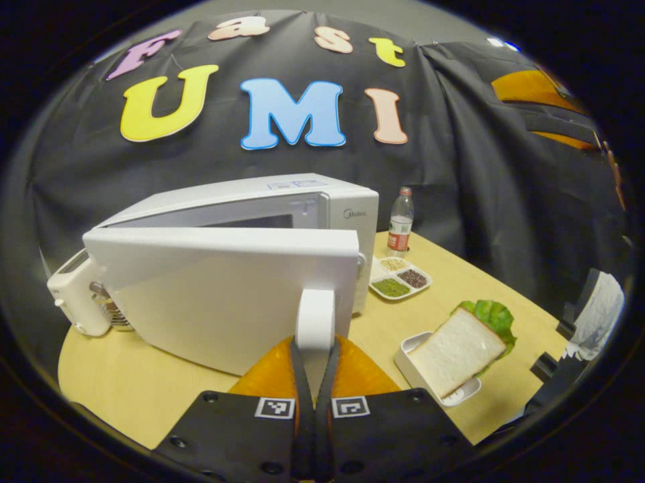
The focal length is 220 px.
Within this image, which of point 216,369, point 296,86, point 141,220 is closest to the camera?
point 141,220

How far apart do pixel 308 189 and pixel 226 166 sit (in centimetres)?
42.0

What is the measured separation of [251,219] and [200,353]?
223 mm

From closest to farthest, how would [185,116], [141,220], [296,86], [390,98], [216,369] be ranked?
[141,220] → [216,369] → [185,116] → [296,86] → [390,98]

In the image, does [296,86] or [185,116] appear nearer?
[185,116]

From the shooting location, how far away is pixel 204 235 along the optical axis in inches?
5.36

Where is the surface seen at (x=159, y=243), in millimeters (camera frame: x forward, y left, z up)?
(132, 126, -1)

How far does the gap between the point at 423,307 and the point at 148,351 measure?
23.33 inches

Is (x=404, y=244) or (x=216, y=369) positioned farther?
(x=404, y=244)

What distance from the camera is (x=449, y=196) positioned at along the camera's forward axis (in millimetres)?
864

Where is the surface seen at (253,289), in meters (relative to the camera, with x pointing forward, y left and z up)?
(0.146, 0.050, -0.039)

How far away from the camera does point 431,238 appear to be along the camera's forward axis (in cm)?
89.3

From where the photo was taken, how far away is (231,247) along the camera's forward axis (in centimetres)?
13.1

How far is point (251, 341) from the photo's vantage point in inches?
7.08

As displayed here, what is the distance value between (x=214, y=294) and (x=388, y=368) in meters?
0.303

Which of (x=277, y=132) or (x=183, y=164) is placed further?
(x=277, y=132)

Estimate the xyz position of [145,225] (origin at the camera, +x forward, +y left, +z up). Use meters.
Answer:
(0.208, 0.229, 0.025)

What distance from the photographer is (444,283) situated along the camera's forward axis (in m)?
0.499

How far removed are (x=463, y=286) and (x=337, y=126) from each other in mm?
705

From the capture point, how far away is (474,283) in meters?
0.490

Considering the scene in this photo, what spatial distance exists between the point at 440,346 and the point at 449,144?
976 mm

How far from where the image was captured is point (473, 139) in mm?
663

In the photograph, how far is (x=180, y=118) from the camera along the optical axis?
17.01 inches
